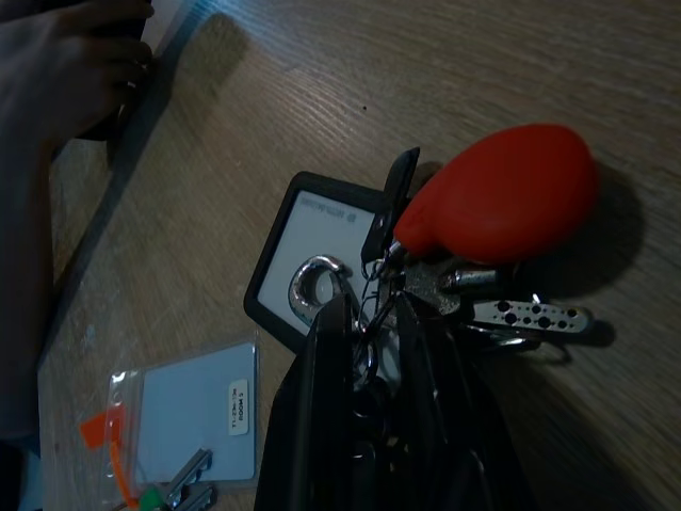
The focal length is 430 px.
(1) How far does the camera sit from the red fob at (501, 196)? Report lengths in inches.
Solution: The depth is 3.6 in.
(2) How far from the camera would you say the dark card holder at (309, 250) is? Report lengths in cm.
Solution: It's roughly 16.5 cm from the lens.
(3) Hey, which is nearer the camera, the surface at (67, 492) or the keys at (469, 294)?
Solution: The keys at (469, 294), I think.
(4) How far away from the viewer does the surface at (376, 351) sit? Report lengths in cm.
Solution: That's 11.6 cm.
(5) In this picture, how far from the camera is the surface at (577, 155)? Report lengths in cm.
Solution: Estimated at 8.7 cm.
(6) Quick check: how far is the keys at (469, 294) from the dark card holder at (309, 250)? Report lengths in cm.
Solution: It comes to 7.4 cm.
